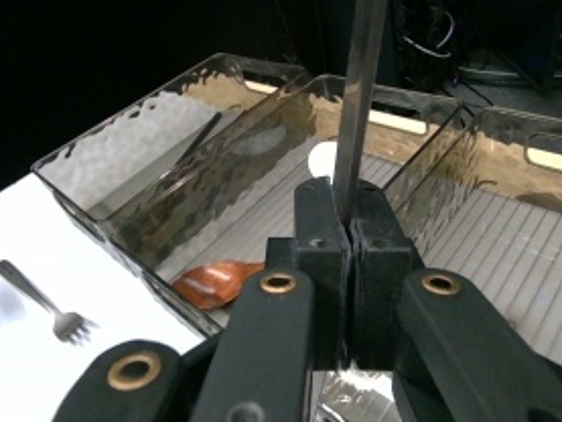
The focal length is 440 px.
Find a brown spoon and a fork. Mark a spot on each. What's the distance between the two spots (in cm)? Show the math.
Brown spoon: pixel (209, 283), depth ≈ 34.3 cm
Fork: pixel (74, 325), depth ≈ 36.7 cm
Gap across the image ≈ 12.6 cm
Depth gap = 36.7 − 34.3 = 2.4 cm
Straight-line distance = √(gap across the image² + depth gap²) = √(12.6² + 2.4²) = 12.8 cm
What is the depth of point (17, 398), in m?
0.330
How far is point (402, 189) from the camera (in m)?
0.313
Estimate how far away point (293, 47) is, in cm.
159.2
